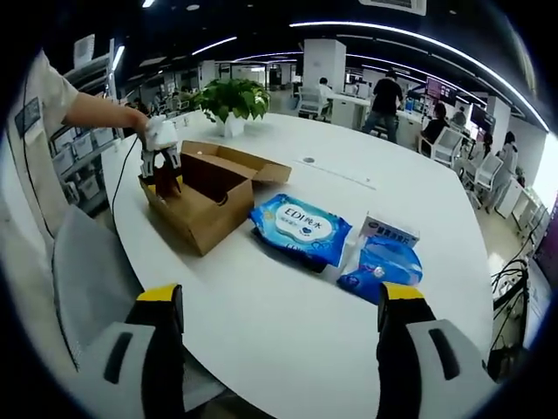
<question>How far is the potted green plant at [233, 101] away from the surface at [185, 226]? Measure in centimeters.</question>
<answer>approx. 64.3 cm</answer>
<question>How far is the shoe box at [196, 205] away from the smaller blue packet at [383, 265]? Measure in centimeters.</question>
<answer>approx. 41.8 cm</answer>
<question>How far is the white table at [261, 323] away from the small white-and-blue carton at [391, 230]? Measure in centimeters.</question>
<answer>approx. 27.0 cm</answer>
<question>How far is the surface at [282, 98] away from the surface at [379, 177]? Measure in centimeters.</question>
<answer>approx. 549.3 cm</answer>
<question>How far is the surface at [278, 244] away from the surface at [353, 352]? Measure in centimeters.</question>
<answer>approx. 21.2 cm</answer>
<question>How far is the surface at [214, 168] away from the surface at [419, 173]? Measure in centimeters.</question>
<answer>approx. 76.4 cm</answer>
